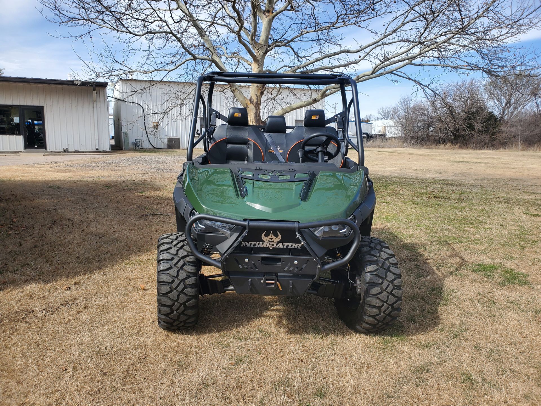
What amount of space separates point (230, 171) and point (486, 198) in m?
7.22

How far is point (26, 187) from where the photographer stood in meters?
7.87

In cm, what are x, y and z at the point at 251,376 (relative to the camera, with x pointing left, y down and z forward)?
(10, 96, 232)

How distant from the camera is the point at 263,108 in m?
11.5

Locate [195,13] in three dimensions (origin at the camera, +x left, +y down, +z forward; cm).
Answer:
(149, -379, 840)

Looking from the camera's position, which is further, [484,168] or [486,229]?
[484,168]

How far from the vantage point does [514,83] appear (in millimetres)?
8406

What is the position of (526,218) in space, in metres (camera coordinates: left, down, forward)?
(-3.99, 0.25, 6.53)

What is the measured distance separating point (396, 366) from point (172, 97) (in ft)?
29.6

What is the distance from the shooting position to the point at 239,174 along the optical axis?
294 cm

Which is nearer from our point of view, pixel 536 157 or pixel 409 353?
pixel 409 353

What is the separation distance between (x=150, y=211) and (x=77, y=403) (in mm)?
4359

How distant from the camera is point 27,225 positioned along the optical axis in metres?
5.03

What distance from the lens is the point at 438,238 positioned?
17.1 feet

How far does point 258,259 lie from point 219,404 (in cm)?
76

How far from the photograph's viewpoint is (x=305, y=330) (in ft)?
9.36

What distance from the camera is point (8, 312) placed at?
2.93 metres

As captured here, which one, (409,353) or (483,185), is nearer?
(409,353)

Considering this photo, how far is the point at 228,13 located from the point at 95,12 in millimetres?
2439

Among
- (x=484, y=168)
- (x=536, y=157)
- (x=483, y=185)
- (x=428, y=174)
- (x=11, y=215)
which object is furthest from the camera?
(x=536, y=157)

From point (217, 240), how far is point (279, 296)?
0.93 m

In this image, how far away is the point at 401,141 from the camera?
37875 mm

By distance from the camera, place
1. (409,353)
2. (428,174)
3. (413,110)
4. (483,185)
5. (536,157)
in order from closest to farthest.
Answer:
(409,353) → (483,185) → (428,174) → (536,157) → (413,110)
